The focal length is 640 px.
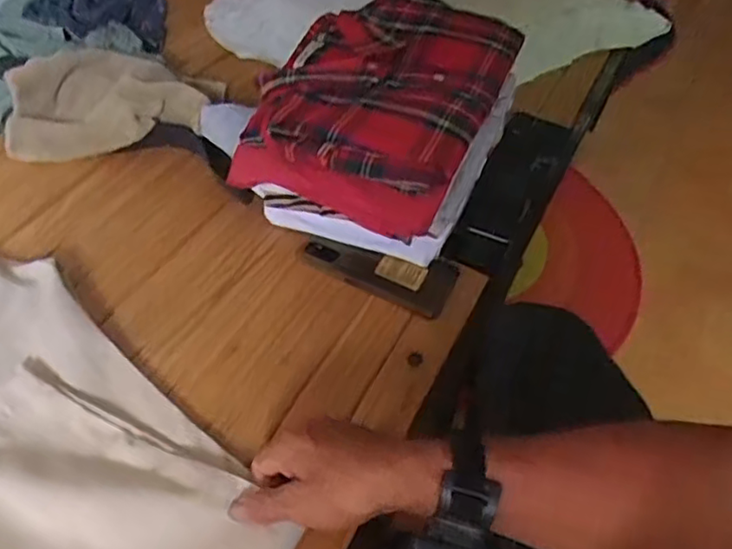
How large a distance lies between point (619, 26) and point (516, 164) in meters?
0.471

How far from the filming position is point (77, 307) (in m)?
0.578

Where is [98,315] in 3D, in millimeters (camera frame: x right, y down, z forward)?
(-254, 39, 600)

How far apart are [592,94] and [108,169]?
0.903 meters

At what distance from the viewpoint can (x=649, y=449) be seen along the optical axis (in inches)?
15.29

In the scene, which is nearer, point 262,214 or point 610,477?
point 610,477

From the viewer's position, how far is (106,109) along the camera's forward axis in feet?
2.438

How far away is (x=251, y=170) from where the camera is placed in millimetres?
634

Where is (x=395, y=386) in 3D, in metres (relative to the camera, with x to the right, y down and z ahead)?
(0.027, 0.105, 0.602)

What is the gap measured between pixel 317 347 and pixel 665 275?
3.159 ft

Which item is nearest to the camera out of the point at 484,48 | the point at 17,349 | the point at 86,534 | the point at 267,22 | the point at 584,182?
the point at 86,534

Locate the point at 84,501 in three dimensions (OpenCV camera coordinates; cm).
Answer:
(-21.0, 16.9, 46.9)

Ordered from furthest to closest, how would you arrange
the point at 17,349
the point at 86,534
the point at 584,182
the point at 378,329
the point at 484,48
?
the point at 584,182
the point at 484,48
the point at 378,329
the point at 17,349
the point at 86,534

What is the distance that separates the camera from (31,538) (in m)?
0.450

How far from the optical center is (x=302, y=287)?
2.158 ft

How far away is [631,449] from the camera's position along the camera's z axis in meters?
0.391

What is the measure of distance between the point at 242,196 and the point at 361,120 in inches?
6.81

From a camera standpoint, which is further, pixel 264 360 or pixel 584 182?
pixel 584 182

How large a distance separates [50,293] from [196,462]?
0.219 m

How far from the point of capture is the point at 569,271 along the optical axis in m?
1.313

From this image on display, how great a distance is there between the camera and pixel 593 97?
1233mm

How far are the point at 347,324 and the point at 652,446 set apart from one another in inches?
12.63

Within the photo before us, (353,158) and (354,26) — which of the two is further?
(354,26)
